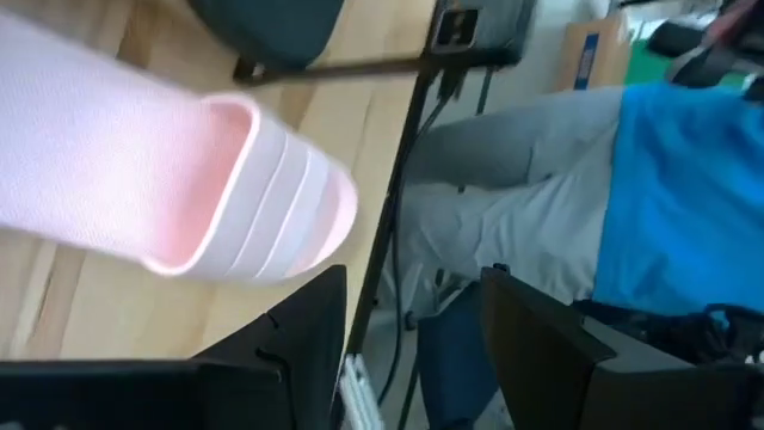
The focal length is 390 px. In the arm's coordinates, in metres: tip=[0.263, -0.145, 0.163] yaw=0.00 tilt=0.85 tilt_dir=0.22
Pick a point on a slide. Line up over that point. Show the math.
Slide: pixel (179, 179)
Spot straight below the gripper: (222, 228)
Error right in the image ≈ -0.004 m
Error up in the image ≈ 0.021 m
Image right, in the arm's axes = (cos(yaw), sin(yaw)) = (cos(0.00), sin(0.00)) = (1.000, 0.000)
Image up, in the arm's axes = (-sin(yaw), cos(yaw)) = (0.000, 1.000)
Move = error right × image right + error up × image up = -0.004 × (1.000, 0.000) + 0.021 × (0.000, 1.000) = (-0.004, 0.021) m
New position = tip + move = (0.263, -0.145) + (-0.004, 0.021) = (0.259, -0.124) m
Length of the move = √((-0.004)² + 0.021²) = 0.021 m
Already lined up (within 0.02 m)? 0.021 ≥ 0.02, so no
